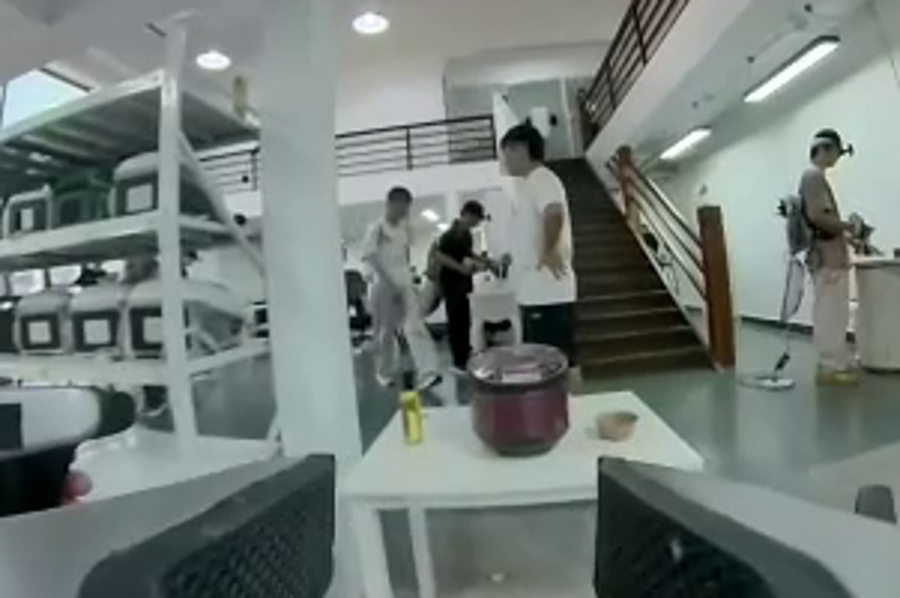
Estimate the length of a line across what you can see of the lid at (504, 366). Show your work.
Physical size ≈ 23.2 cm
Edges: (470, 366), (566, 366)
Apparent size = 566 − 470 = 96 px
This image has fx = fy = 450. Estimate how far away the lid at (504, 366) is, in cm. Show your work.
Depth = focal length × physical size / apparent size = 450 × 23.2 / 96 = 108.8 cm
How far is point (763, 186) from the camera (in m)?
4.241
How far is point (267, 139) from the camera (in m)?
1.581
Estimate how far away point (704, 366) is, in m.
3.318
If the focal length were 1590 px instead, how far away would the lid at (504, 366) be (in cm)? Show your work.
Depth = focal length × physical size / apparent size = 1590 × 23.2 / 96 = 384.2 cm
